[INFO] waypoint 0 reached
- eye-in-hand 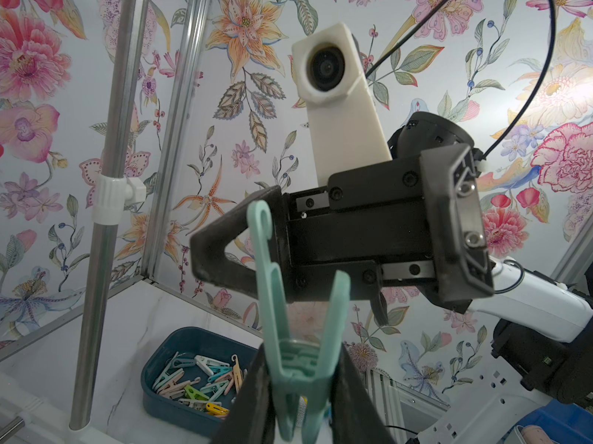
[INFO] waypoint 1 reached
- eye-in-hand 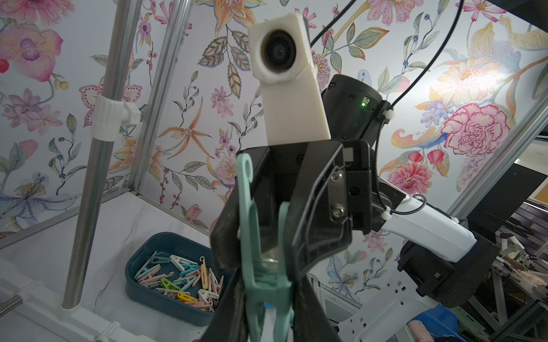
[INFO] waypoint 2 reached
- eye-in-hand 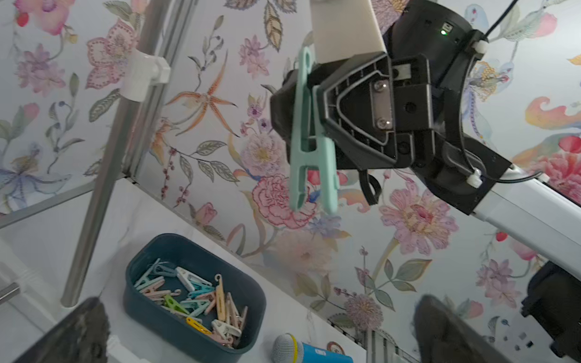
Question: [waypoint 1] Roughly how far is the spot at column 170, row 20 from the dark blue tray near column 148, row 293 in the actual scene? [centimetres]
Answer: 69.1

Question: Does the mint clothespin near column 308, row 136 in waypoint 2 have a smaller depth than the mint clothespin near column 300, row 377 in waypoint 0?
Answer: nope

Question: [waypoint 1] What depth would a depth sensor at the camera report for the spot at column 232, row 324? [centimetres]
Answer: 6.2

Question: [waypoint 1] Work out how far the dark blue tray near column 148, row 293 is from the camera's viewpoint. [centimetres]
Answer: 39.8

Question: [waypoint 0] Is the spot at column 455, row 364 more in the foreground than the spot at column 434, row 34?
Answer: nope

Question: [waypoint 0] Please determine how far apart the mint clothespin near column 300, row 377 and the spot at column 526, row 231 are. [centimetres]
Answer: 74.0

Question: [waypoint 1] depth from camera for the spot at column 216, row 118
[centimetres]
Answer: 66.4

